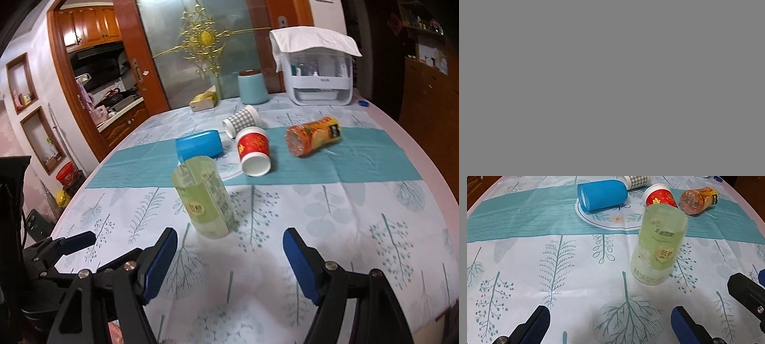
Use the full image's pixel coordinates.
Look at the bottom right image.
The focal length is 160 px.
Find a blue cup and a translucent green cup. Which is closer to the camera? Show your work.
Blue cup: at (601, 196), depth ≈ 31.0 cm
Translucent green cup: at (657, 243), depth ≈ 17.3 cm
Comparison: 17.3 < 31.0
Closer: translucent green cup
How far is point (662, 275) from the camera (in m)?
0.216
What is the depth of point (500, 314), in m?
0.198
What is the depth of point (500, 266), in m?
0.252
